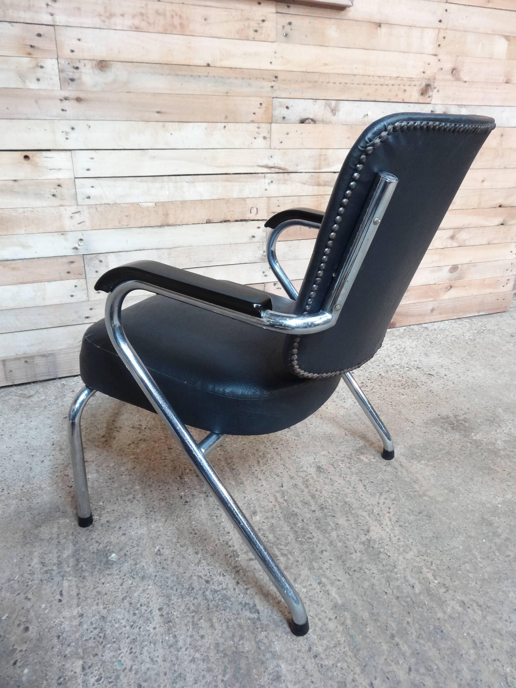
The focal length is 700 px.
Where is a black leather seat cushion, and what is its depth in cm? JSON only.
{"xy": [204, 368], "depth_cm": 122.7}
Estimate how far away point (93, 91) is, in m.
1.78
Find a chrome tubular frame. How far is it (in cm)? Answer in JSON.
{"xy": [216, 437], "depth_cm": 130.5}
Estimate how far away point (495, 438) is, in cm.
188.3
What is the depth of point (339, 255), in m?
1.03
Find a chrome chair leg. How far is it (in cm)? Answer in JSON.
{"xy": [199, 459], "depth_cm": 123.3}
